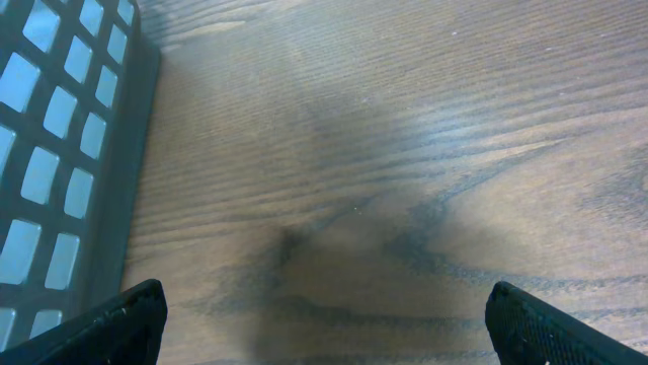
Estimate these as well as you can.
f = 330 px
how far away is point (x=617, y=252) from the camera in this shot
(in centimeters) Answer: It's 15.5cm away.
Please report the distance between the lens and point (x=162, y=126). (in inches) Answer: Point (x=162, y=126) sits about 9.8in away.
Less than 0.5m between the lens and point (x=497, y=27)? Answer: Yes.
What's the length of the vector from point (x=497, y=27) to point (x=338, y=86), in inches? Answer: About 4.4in apart.
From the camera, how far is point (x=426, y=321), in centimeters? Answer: Approximately 16.2cm.
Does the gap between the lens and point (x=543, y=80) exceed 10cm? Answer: Yes.
